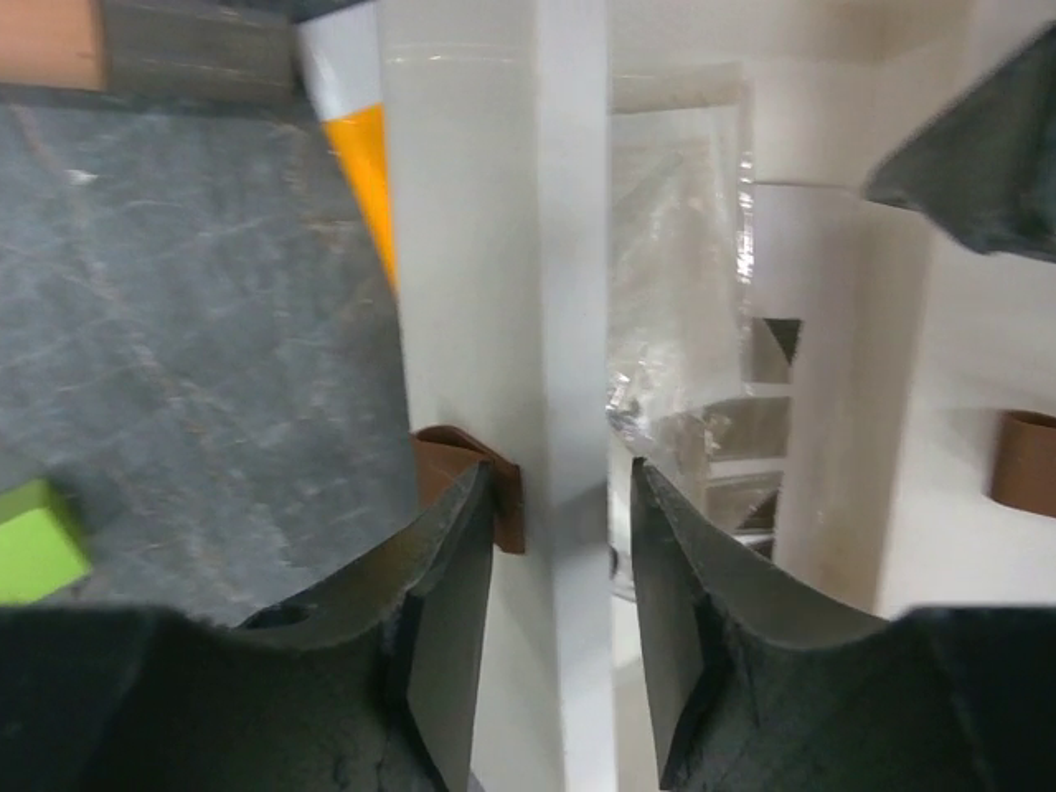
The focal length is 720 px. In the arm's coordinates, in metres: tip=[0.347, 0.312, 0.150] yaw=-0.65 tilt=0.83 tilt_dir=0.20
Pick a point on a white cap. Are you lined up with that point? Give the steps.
White cap: pixel (342, 58)
Spot straight below the gripper: (561, 478)
Offset right in the picture ≈ 0.002 m
Offset up in the picture ≈ 0.096 m
Picture right, in the arm's axes = (cos(yaw), sin(yaw)) = (cos(-0.65), sin(-0.65)) = (0.796, -0.605)
Picture up, in the arm's axes = (-sin(yaw), cos(yaw)) = (0.605, 0.796)
Move = offset right * picture right + offset up * picture up = 0.002 * (0.796, -0.605) + 0.096 * (0.605, 0.796) = (0.060, 0.075) m
New position = tip + move = (0.347, 0.312) + (0.060, 0.075) = (0.407, 0.387) m
Length of the move = sqrt(0.060^2 + 0.075^2) = 0.096 m
Lined up (within 0.02 m)? 0.096 >= 0.02, so no
